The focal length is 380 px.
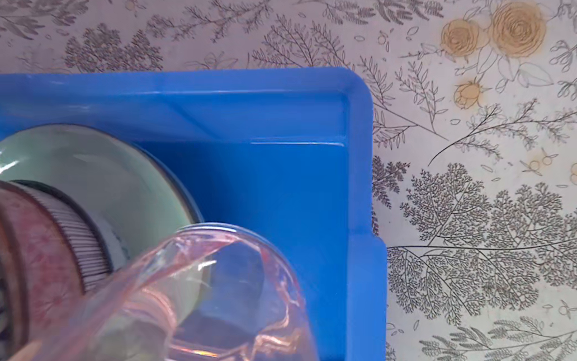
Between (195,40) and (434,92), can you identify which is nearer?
(434,92)

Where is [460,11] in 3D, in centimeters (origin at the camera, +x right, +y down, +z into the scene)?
(12.8, -11.6, 27.6)

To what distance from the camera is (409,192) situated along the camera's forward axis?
268 millimetres

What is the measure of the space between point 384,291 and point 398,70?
0.557ft

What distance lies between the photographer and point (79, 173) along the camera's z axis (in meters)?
0.27

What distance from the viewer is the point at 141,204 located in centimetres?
25.5

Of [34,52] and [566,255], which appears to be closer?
[566,255]

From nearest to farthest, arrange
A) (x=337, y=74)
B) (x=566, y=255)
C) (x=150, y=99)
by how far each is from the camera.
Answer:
(x=337, y=74)
(x=150, y=99)
(x=566, y=255)

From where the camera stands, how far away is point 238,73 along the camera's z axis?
19.8 cm

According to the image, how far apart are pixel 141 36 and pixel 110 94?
0.13m

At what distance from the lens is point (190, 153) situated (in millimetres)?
298

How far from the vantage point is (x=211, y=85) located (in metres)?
0.20

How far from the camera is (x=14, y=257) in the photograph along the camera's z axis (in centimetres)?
16.1

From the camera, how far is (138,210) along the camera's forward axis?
256 mm

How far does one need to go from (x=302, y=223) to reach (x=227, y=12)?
165mm

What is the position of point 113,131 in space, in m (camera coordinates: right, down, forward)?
(-0.117, -0.030, 0.276)

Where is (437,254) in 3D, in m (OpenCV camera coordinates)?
(0.109, 0.051, 0.259)

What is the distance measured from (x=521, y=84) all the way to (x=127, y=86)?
0.26 meters

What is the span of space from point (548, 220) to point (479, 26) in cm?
14.1

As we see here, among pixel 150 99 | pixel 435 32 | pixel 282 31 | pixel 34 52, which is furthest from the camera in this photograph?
pixel 34 52

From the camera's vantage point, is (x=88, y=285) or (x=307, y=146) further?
(x=307, y=146)

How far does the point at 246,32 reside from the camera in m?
0.31

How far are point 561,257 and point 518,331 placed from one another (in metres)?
0.06
